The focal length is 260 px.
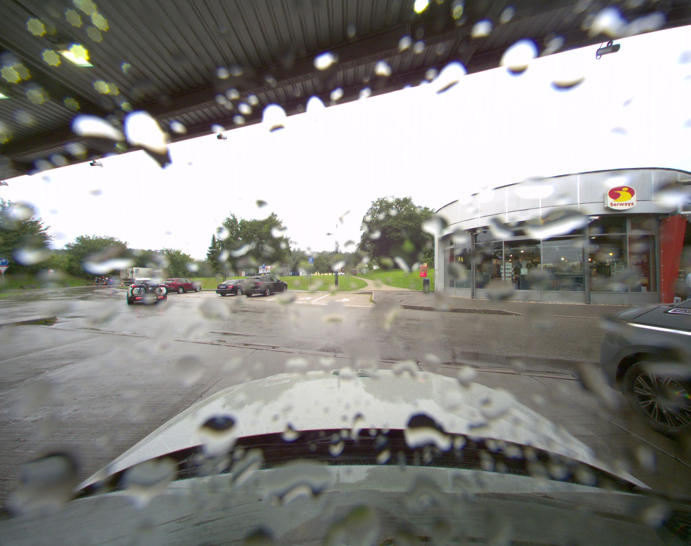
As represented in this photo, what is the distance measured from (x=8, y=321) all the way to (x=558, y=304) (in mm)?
19860

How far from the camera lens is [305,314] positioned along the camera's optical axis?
1001 cm

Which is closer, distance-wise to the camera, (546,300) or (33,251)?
(546,300)

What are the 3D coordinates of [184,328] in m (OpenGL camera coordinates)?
(-4.93, -1.68, -7.68)

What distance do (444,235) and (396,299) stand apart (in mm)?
5555

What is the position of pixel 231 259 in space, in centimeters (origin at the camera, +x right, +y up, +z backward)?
(-2424, 244, -5287)

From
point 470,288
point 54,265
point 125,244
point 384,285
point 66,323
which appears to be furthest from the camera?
point 125,244

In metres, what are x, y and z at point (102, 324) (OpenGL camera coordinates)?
(-8.18, -1.72, -8.55)

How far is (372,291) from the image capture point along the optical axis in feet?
62.0

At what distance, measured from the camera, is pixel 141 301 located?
14.1 m

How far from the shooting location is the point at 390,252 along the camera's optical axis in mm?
45407

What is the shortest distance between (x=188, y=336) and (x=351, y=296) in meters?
12.0

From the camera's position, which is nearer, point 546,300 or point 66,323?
point 66,323

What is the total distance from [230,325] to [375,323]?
176 inches

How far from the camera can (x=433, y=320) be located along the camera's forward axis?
841cm

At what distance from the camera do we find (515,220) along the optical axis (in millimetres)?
11950

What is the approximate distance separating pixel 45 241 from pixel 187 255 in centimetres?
3435

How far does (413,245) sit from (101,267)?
65.7m

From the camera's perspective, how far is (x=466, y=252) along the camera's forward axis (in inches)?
853

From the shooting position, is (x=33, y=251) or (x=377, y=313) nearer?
(x=377, y=313)

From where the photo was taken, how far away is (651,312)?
2.50 metres

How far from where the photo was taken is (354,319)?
8.53m

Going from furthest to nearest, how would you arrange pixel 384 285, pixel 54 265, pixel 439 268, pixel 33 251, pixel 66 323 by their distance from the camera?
pixel 54 265 → pixel 33 251 → pixel 384 285 → pixel 439 268 → pixel 66 323
